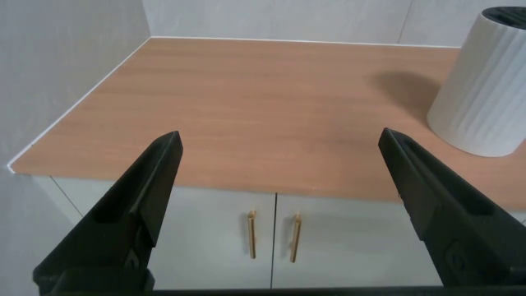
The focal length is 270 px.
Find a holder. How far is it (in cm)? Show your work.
Pixel: (485, 82)
Endpoints: (476, 17), (476, 154)
Apparent span = 154 − 17 = 137 px
Actual span ≈ 21.5 cm
Distance from the camera = focal length × actual span / apparent span = 270 × 21.5 / 137 = 42.4 cm
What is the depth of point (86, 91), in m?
0.579
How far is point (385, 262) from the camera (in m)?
0.566
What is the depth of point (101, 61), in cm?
61.6
